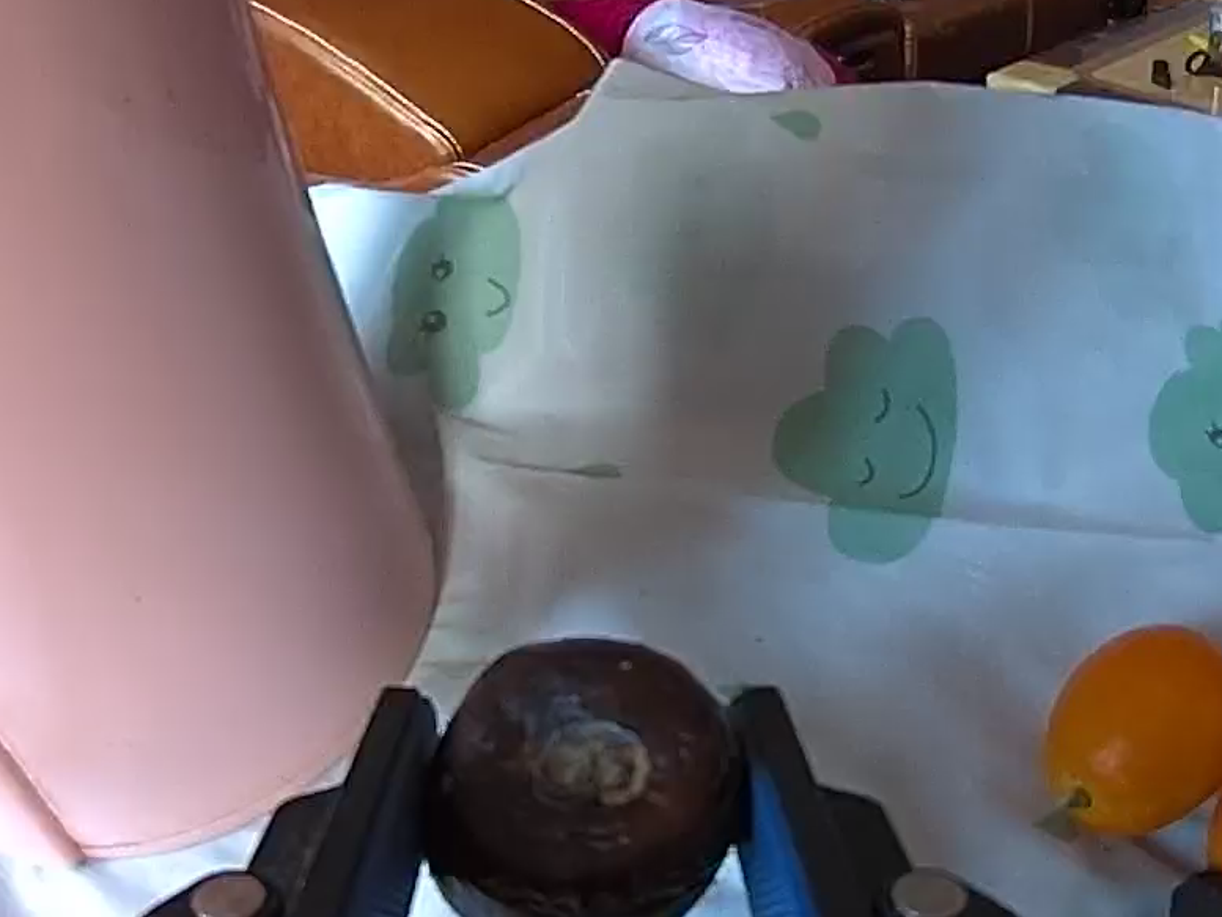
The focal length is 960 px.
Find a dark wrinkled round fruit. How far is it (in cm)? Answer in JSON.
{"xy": [582, 791], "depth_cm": 10.0}
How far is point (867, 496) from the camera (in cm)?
22.0
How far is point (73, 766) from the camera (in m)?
0.158
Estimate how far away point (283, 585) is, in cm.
17.3
